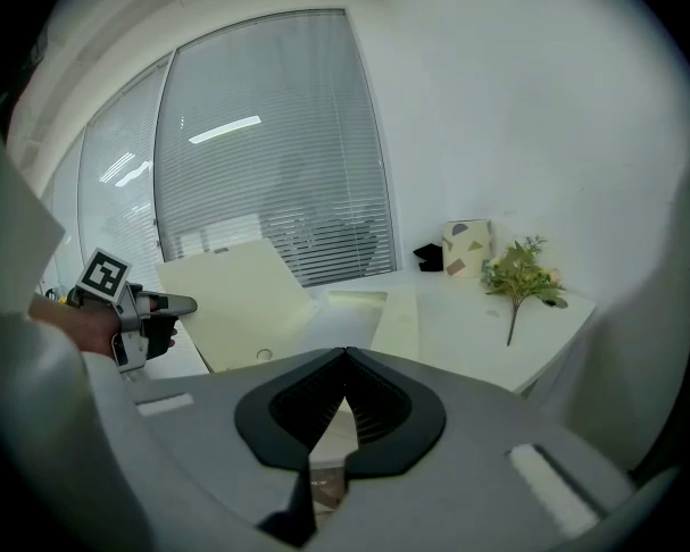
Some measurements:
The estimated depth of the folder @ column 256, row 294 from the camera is 368 mm.
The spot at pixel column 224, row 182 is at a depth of 580 mm.
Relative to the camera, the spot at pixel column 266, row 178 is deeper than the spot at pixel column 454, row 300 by 215 mm.
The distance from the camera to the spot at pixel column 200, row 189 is 569 mm.
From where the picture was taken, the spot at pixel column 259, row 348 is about 299 mm away.
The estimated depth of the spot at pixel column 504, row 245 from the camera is 430 mm.
